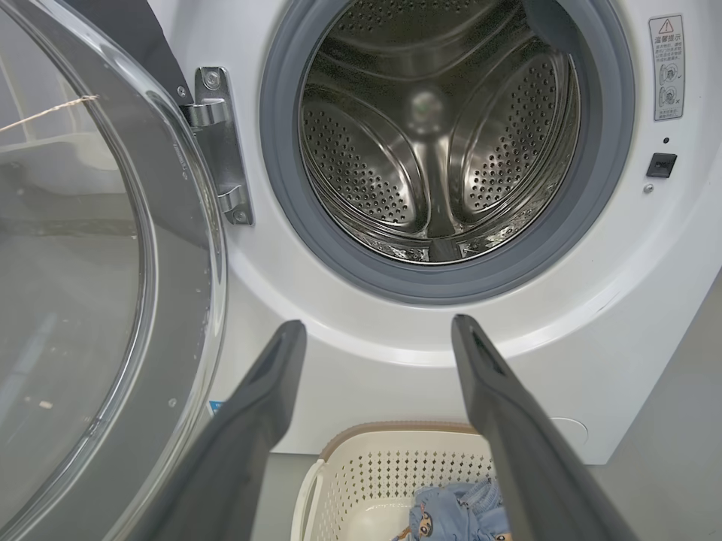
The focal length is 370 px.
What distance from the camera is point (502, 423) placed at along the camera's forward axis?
0.241 ft

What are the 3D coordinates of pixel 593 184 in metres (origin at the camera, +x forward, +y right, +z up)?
(0.322, 0.212, 0.079)

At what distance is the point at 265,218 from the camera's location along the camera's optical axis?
37.0 centimetres

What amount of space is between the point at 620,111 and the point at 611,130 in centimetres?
1.6

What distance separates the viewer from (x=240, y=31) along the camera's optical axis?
28.5 centimetres

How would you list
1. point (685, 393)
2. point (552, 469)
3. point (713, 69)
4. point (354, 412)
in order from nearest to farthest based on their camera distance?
point (552, 469)
point (713, 69)
point (354, 412)
point (685, 393)

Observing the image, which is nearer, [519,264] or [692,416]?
[519,264]

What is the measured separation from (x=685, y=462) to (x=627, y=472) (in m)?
0.10

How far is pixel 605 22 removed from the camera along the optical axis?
0.841ft

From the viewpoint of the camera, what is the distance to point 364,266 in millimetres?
397

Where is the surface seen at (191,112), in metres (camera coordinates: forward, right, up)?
(0.287, -0.129, 0.121)

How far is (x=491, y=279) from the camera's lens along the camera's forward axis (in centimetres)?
38.6

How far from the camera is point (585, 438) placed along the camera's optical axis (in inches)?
18.96

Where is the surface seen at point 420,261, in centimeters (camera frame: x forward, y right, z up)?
(43.0, 6.9, 1.0)

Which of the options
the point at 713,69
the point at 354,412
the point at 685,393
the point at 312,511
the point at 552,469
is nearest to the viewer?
the point at 552,469

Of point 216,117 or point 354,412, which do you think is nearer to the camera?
point 216,117

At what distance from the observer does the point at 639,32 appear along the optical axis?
258 mm

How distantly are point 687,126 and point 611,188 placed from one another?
76 mm

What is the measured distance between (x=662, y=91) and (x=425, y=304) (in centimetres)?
28.9

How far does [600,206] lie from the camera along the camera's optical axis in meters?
0.33

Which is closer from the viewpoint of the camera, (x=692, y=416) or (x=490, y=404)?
(x=490, y=404)

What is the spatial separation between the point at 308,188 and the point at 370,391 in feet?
0.85

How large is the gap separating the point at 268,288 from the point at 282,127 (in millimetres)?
169
